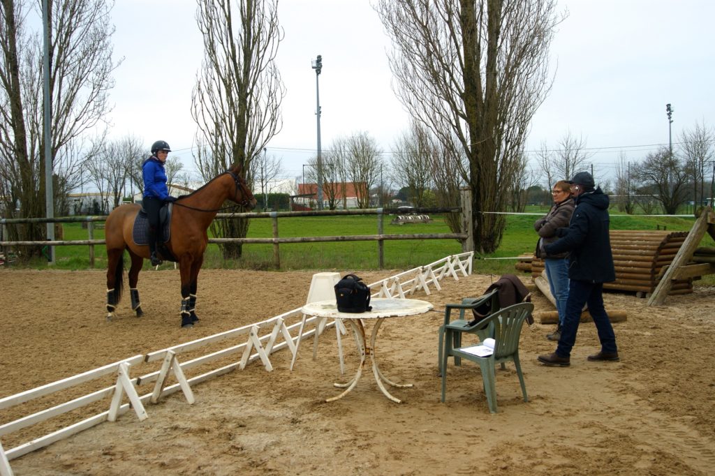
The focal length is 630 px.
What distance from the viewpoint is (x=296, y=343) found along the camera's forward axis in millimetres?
6148

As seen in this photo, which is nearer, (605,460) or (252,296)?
(605,460)

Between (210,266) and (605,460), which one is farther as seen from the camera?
(210,266)

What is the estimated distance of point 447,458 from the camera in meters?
3.78

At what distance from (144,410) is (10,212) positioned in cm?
1637

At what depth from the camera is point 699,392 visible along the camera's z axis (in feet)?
16.3

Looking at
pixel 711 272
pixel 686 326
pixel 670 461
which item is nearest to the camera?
pixel 670 461

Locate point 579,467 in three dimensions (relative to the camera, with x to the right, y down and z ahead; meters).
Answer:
(1.27, 1.31, 3.59)

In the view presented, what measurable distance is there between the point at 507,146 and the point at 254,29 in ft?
22.9

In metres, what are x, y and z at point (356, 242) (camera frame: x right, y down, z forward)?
(-0.04, 0.19, 26.33)

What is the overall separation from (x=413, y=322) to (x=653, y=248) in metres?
3.91

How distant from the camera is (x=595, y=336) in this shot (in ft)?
23.7

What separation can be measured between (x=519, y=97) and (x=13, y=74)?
47.0 ft

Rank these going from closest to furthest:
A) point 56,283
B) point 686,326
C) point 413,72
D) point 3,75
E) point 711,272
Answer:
point 686,326, point 711,272, point 56,283, point 413,72, point 3,75

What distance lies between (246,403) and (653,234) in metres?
7.45

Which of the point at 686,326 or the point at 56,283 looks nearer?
the point at 686,326

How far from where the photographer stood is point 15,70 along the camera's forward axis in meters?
18.3

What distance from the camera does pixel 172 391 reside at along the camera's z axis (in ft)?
17.1

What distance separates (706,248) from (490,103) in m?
6.51

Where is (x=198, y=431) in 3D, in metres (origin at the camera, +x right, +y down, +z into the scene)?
(-1.09, 1.33, 4.33)

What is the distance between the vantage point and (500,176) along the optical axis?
14.9 m

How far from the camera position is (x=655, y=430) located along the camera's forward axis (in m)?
4.20

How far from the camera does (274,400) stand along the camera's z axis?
5.02 metres
